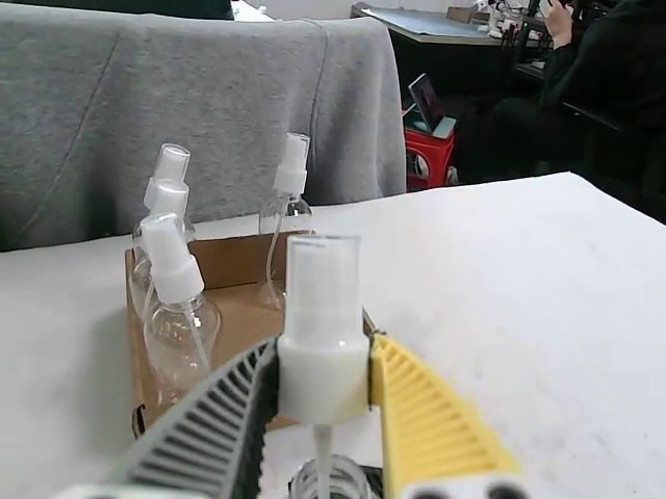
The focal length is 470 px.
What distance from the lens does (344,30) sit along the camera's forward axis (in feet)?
1.619

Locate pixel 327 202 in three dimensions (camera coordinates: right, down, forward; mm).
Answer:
(-9, -63, 604)

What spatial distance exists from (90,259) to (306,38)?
0.985ft

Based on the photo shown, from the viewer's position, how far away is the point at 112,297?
40.5 centimetres

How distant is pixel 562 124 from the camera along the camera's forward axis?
1860 millimetres

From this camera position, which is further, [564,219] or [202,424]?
[564,219]

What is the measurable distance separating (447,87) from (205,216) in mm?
2271

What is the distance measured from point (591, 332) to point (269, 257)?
29.8 centimetres

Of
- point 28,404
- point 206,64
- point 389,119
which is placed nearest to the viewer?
point 28,404

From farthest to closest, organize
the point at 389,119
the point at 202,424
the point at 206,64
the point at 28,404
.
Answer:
the point at 389,119 → the point at 206,64 → the point at 28,404 → the point at 202,424

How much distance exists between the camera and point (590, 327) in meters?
0.432

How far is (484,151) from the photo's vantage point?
2175 millimetres

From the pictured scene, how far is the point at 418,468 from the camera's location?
8.1cm

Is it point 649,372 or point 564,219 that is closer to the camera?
point 649,372

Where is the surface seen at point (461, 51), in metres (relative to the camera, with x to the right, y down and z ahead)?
(0.647, -1.012, 2.396)

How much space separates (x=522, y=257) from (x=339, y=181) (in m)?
0.234

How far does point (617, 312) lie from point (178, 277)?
419mm

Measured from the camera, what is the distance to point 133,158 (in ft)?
1.444

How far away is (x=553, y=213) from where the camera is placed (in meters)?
0.614

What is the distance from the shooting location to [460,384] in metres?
0.365

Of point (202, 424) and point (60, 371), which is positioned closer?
point (202, 424)

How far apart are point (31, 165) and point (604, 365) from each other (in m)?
0.519

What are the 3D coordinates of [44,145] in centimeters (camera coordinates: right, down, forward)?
(-25.3, -9.2, 41.2)
